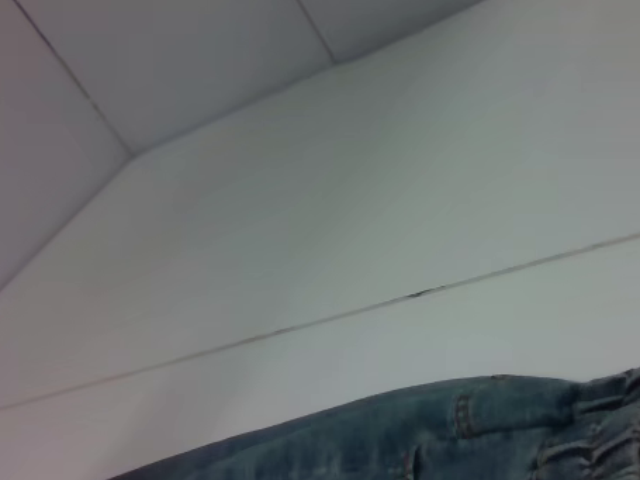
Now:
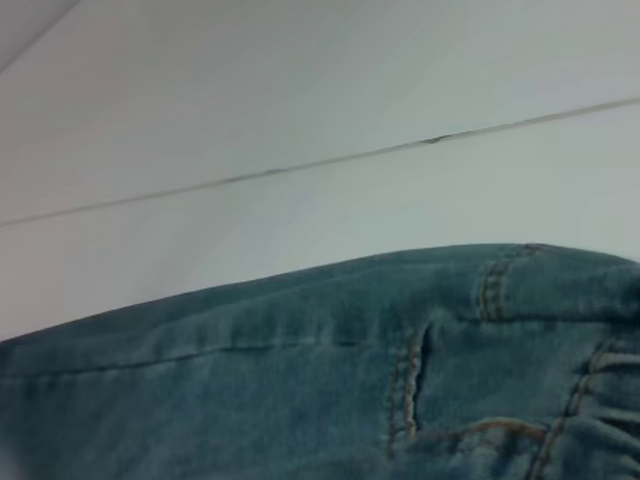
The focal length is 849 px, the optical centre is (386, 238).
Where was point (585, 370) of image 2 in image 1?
[535, 466]
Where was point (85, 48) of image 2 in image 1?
[106, 233]
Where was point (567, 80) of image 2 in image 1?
[522, 237]
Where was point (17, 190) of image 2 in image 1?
[53, 367]
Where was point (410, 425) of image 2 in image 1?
out of view
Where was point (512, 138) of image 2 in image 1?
[480, 288]
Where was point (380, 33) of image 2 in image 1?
[367, 204]
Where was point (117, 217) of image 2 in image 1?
[147, 383]
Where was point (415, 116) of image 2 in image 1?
[400, 274]
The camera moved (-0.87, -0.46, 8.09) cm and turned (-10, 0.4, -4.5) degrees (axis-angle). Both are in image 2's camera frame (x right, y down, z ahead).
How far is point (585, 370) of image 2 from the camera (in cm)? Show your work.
Match in image 1: (535, 466)
Lens distortion: small
With the camera's turn undone = (535, 466) rotated by (10, -0.4, 4.5) degrees = (512, 323)
Disparity in x = 512 - 585 = -73 px
Pixels from centre = 512 - 386 = 126 px
Depth = (focal length * move right - pixels from centre * move ahead) / disparity = (849 * (-0.87) - 126 * 8.09) / (-73) = (-738.63 - 1019.34) / (-73) = -1757.97 / (-73) = 24.1 cm
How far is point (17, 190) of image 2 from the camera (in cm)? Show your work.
Match in image 1: (53, 367)
Lens distortion: small
With the camera's turn undone = (53, 367) rotated by (10, -0.4, 4.5) degrees = (46, 192)
Disparity in x = 46 - 17 = 29 px
Pixels from centre = 46 - 386 = -340 px
Depth = (focal length * move right - pixels from centre * move ahead) / disparity = (849 * (-0.87) - (-340) * 8.09) / 29 = (-738.63 - (-2750.6)) / 29 = 2011.97 / 29 = 69.4 cm
